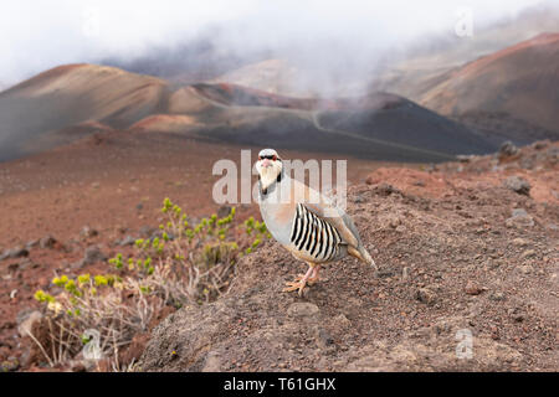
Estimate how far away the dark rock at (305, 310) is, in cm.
289.5
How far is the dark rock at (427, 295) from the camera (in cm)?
303.3
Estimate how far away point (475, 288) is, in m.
3.092
